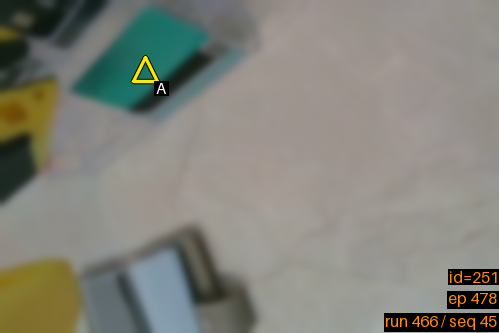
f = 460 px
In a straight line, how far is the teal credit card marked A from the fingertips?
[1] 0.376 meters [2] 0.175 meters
[2]
